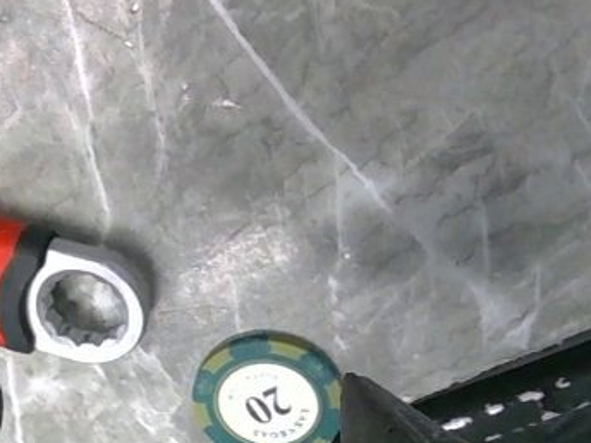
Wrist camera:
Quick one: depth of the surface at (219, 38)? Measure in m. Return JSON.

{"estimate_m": 0.159}

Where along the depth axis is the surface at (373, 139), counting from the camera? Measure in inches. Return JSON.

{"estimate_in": 6.5}

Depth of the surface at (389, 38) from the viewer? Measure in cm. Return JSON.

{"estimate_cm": 15.8}

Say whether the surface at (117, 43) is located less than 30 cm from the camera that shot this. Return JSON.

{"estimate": true}

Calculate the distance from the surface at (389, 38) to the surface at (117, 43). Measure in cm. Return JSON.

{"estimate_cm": 5.7}

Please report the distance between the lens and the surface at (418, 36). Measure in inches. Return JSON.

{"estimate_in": 6.2}

